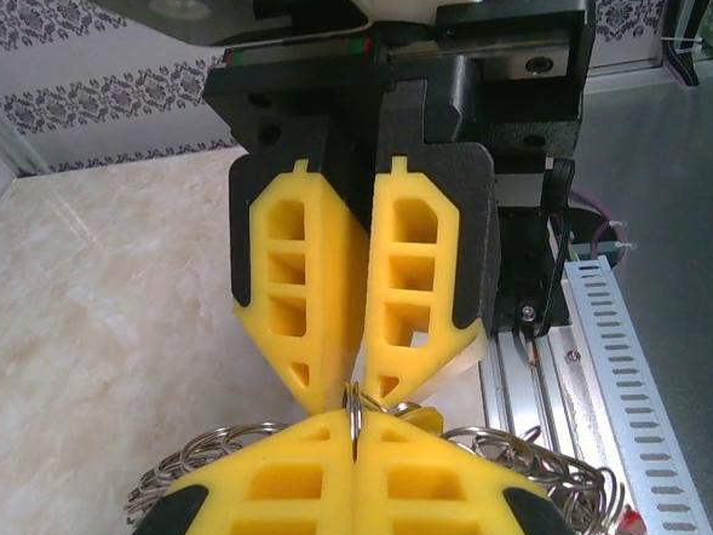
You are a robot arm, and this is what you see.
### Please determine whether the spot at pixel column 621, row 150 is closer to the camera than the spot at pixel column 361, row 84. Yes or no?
No

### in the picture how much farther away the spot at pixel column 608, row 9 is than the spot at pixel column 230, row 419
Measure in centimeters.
16.9cm

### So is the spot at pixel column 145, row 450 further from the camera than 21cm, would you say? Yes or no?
Yes

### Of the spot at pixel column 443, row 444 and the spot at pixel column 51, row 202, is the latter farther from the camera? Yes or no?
Yes

